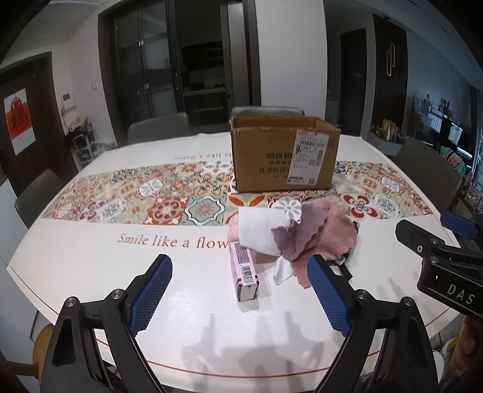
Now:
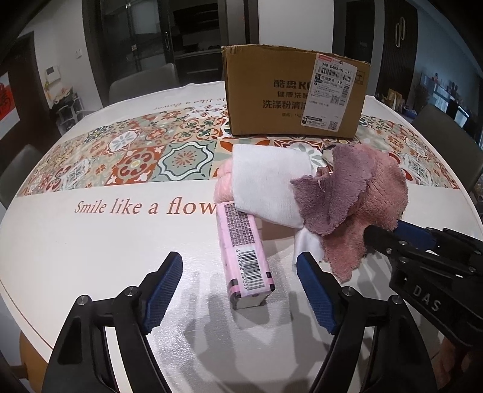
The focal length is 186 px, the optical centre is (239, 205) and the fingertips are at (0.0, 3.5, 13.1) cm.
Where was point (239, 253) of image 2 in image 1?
[242, 266]
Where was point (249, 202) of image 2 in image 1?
[247, 242]
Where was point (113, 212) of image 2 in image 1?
[155, 245]
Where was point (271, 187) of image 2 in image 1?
[260, 233]
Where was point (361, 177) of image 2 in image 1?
[315, 224]
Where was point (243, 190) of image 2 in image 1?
[244, 234]
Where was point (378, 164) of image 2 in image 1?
[330, 213]
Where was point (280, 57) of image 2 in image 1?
[270, 137]
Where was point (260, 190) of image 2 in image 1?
[253, 234]
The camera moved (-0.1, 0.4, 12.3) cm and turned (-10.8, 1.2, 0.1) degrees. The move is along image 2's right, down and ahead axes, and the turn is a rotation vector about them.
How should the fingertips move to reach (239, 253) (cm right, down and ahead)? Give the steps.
In image 1: (242, 266)
Lens distortion: too large to triangulate
Depth ≈ 11.1 cm
Right of the camera = (x - centre x) * depth / focal length = (239 - 239) * 11.1 / 186 = 0.0 cm
Down from the camera = (y - centre y) * depth / focal length = (253 - 205) * 11.1 / 186 = 2.9 cm
From the fingertips = (right, down, depth) - fingertips = (0.0, 2.9, 11.1) - (0.0, 3.5, 13.1) = (0.0, -0.6, -2.0) cm
Between the fingers? maybe
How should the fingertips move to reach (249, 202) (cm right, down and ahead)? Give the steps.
In image 1: (247, 242)
Lens distortion: small
Without the rotation = (247, 242) rotated by (10.8, -1.2, -0.1) degrees = (243, 206)
Disparity in x = 243 - 249 = -6 px, too small to triangulate
Depth ≈ 13.2 cm
Right of the camera = (x - centre x) * depth / focal length = (249 - 239) * 13.2 / 186 = 0.7 cm
Down from the camera = (y - centre y) * depth / focal length = (202 - 205) * 13.2 / 186 = -0.2 cm
From the fingertips = (right, down, depth) - fingertips = (0.7, -0.2, 13.2) - (0.0, 3.5, 13.1) = (0.7, -3.7, 0.1) cm
Between the fingers? no
